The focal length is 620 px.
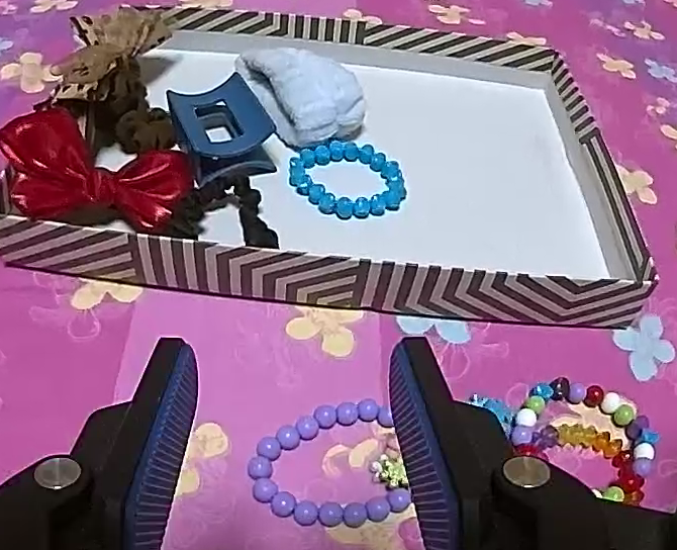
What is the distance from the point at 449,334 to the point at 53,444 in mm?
185

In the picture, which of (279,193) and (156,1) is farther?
(156,1)

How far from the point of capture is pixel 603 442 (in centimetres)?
25.4

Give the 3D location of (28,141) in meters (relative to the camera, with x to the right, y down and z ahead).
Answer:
(-0.160, -0.066, 0.287)

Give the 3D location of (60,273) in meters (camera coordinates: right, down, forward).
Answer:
(-0.138, 0.002, 0.289)

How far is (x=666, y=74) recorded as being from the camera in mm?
501

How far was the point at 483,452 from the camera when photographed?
0.090 m

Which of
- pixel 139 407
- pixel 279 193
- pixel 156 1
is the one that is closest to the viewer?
pixel 139 407

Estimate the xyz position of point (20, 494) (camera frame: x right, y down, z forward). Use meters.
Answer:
(-0.042, 0.031, 0.072)

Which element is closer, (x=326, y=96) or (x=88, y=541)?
(x=88, y=541)

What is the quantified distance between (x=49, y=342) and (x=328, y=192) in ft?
0.561

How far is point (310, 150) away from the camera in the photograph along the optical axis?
36.4 cm

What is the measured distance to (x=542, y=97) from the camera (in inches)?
17.22

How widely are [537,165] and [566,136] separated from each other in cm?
3.6

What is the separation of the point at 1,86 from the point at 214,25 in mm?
162

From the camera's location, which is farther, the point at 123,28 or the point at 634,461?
the point at 123,28

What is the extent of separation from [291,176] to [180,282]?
97mm

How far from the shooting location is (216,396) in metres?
0.261

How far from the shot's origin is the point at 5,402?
24.2cm

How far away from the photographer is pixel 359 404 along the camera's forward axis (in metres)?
0.259

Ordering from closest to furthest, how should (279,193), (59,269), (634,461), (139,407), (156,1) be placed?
(139,407) < (634,461) < (59,269) < (279,193) < (156,1)

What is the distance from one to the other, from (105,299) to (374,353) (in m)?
0.130

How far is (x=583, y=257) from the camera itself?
0.334 meters
